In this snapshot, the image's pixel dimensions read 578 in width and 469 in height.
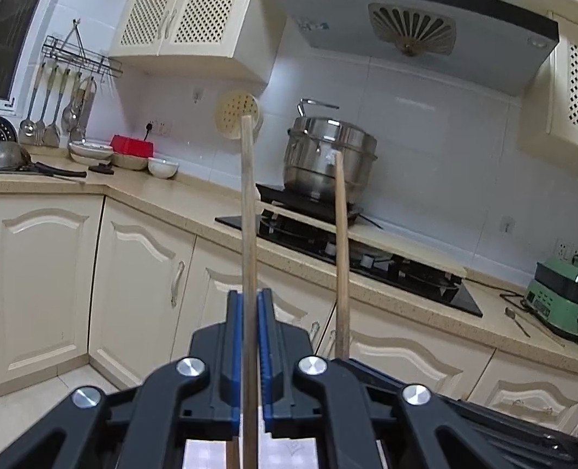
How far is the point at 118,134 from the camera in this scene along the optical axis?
147.2cm

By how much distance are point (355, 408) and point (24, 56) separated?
5.396 ft

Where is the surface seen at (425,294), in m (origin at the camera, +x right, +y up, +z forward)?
(0.343, -0.151, 0.787)

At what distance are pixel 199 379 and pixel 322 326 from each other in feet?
2.391

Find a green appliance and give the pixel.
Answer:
(561, 298)

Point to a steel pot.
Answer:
(327, 156)

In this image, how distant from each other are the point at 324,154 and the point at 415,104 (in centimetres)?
52.5

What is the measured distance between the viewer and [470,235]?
114.9 centimetres

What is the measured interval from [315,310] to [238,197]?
0.788 metres

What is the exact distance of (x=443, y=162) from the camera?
1162 millimetres

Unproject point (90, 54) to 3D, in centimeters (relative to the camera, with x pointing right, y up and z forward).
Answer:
(-91.7, 85.1, 121.2)

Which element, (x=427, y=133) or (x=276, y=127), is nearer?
(x=427, y=133)

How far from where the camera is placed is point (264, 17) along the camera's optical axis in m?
1.148

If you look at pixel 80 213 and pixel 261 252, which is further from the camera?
pixel 80 213

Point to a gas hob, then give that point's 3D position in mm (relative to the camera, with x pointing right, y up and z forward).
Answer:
(396, 265), at (321, -93, 962)

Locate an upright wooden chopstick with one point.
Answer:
[247, 206]

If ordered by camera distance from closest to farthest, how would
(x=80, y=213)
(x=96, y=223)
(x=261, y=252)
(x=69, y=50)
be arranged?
(x=261, y=252) < (x=80, y=213) < (x=96, y=223) < (x=69, y=50)

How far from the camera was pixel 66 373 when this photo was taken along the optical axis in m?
1.036

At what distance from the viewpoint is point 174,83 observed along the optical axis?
153.1 cm

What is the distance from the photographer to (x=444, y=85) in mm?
1119

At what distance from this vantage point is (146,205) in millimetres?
934
